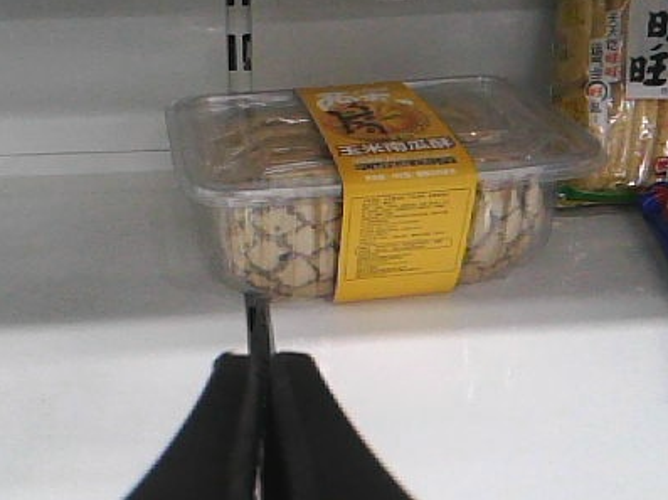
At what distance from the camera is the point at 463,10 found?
0.611 meters

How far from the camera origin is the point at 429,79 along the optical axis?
58.2 centimetres

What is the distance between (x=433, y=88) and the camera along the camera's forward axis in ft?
1.845

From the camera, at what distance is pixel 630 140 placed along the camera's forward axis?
585 mm

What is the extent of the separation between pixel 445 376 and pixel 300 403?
34.5 centimetres

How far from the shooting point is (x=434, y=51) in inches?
24.56

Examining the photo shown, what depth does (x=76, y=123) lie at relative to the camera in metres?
0.620

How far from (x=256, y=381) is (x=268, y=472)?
0.037 ft

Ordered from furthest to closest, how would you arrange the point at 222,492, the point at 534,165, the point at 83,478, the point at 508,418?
1. the point at 534,165
2. the point at 508,418
3. the point at 83,478
4. the point at 222,492

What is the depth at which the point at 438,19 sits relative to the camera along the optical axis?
61.2cm

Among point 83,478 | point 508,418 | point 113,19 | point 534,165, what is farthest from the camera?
point 113,19

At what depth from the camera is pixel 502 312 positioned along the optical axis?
485mm

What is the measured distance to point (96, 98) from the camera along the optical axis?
611 millimetres

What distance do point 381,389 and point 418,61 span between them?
29.3cm

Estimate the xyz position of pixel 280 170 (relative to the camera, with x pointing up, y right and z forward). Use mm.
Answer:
(43, -28, 448)

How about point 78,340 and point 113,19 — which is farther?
point 113,19

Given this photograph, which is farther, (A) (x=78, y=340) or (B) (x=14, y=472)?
(A) (x=78, y=340)

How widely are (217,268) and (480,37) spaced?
277 mm

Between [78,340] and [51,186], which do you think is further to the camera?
[51,186]

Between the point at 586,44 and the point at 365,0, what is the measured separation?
0.154 metres

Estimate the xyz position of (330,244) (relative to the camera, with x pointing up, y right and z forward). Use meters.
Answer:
(0.003, -0.001, 0.459)

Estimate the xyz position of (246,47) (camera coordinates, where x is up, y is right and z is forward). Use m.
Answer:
(0.148, -0.062, 0.603)

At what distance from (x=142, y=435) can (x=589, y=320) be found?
25.0 cm
